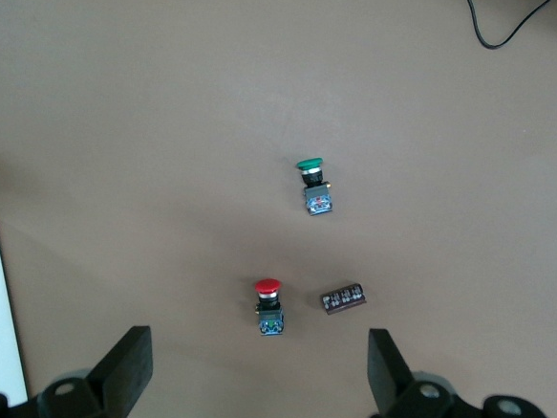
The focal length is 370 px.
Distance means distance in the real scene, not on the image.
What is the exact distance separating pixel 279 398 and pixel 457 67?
574 millimetres

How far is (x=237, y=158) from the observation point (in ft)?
1.814

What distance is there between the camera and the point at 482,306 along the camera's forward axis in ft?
1.845

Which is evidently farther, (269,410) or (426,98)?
(269,410)

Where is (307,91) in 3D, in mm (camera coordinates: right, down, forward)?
(42, -172, 537)

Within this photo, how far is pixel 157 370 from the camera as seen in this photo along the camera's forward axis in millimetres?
598

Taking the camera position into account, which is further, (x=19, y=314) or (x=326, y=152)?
(x=19, y=314)

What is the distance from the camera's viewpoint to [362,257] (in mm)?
562

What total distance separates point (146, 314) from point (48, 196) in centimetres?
23.6

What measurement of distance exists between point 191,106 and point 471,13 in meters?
0.426

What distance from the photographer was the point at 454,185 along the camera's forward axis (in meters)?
0.543

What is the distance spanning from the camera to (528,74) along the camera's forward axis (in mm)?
520

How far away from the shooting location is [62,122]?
0.558 metres

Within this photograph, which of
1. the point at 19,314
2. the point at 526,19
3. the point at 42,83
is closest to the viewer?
the point at 526,19

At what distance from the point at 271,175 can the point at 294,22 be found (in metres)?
0.223

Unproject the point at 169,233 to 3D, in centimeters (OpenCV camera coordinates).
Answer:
(-16.7, 3.8, 57.1)

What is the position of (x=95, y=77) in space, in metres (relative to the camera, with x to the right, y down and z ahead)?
(-0.272, -0.196, 0.548)

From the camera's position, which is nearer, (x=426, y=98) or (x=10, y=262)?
(x=426, y=98)

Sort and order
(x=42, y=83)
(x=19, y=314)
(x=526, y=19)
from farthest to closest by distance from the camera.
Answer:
(x=19, y=314) → (x=42, y=83) → (x=526, y=19)

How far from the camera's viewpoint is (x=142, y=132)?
0.555 meters

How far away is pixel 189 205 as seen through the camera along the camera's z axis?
1.852 ft

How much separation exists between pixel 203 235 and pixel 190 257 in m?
0.040

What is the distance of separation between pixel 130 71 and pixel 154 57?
0.134ft
